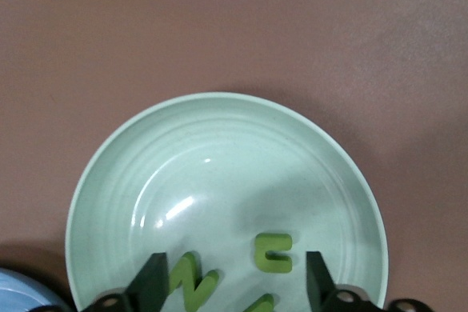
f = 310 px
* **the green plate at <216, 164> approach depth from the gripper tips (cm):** 4.6
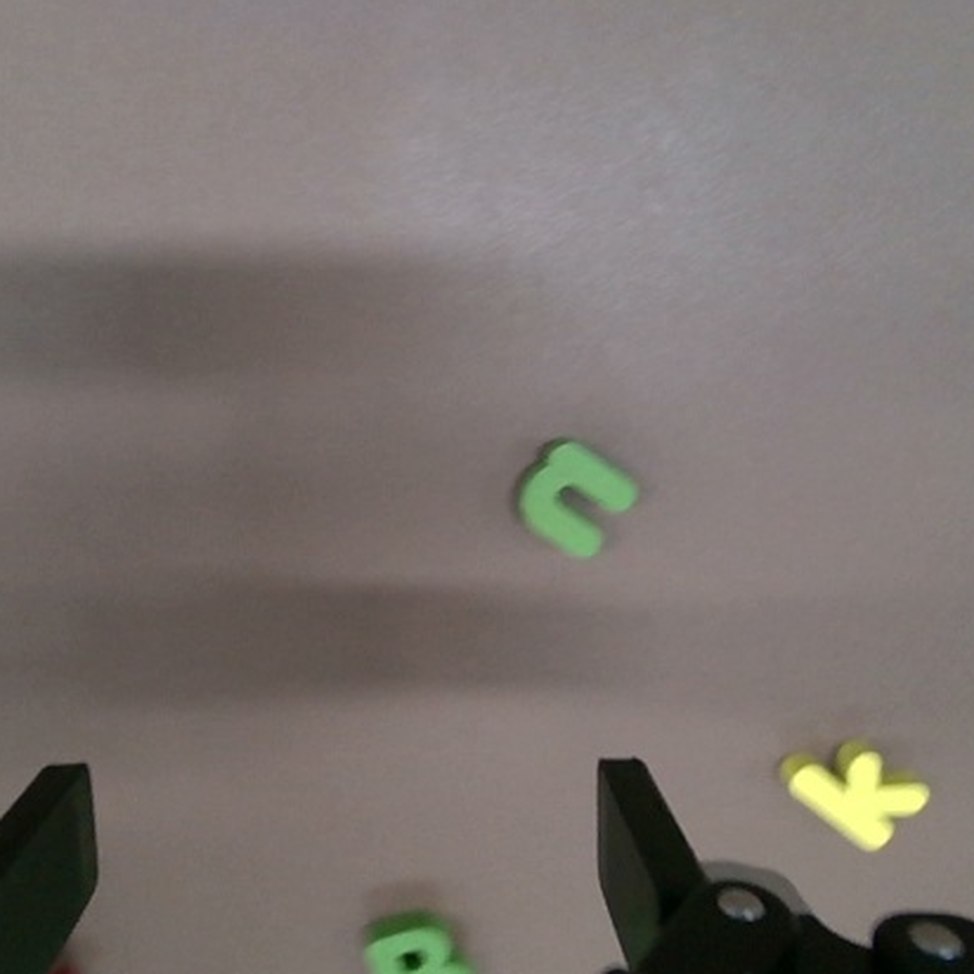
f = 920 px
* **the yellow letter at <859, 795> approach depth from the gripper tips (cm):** 7.1
